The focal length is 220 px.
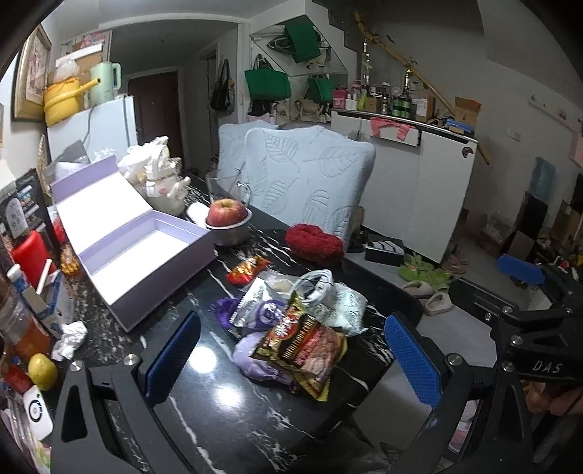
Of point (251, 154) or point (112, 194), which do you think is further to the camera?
point (251, 154)

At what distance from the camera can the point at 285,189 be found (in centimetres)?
62.8

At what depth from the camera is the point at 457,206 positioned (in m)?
1.186

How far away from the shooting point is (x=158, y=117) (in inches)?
110.25

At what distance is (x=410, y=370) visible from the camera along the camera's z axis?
7.5cm

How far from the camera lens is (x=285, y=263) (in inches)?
15.54

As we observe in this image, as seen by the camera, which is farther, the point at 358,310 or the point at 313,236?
the point at 313,236

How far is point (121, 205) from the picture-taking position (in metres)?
0.422

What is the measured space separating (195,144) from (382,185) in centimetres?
304.2

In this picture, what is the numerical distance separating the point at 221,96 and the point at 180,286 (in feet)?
7.515

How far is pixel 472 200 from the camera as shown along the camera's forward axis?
1719mm

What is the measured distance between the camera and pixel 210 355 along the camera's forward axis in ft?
0.792

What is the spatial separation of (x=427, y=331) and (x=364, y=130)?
1.421m

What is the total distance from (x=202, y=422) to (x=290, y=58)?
272.8 centimetres

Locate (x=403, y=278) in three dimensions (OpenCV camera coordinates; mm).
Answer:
(766, 217, 1369)

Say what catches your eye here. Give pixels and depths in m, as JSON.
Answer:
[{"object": "fuzzy red yarn scrunchie", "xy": [315, 241], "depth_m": 0.370}, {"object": "open lilac cardboard box", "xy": [146, 255], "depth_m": 0.397}]

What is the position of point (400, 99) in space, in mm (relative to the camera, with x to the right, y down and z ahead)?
(778, -1036, 1181)

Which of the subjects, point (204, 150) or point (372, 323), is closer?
point (372, 323)
